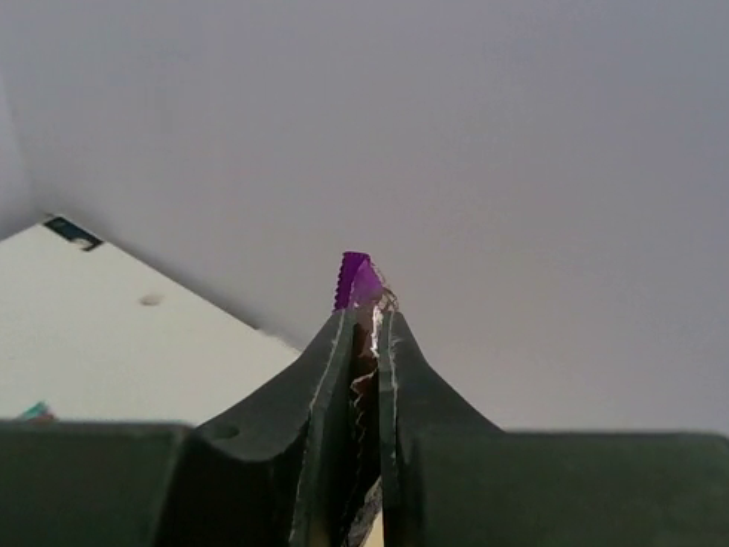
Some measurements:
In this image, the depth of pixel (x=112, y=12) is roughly 69.9 cm.
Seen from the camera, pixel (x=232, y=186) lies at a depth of 74.9 cm.
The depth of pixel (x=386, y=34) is 53.3 cm.
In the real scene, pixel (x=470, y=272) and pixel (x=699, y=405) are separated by 25.9 cm, point to point.
